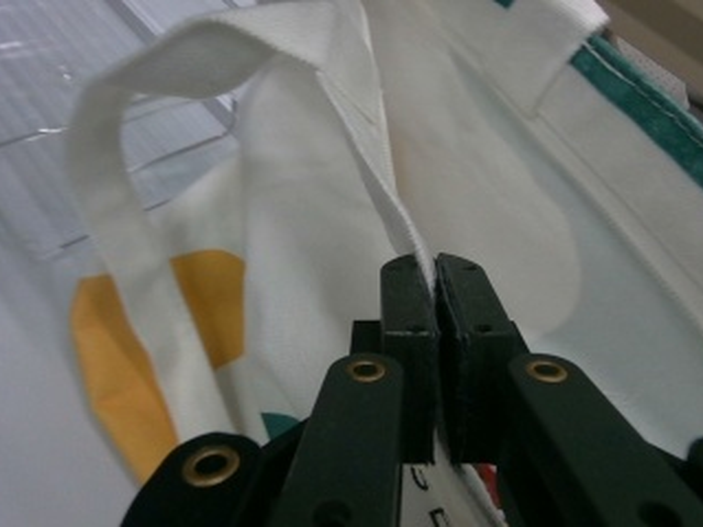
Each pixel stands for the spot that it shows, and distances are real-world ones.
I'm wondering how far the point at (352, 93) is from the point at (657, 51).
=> 1.435 meters.
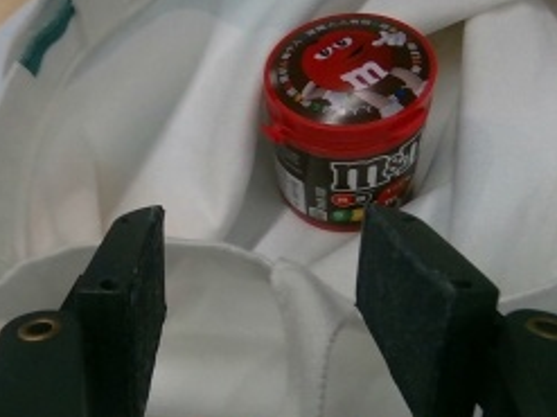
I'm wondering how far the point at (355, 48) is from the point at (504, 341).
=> 0.146 meters.
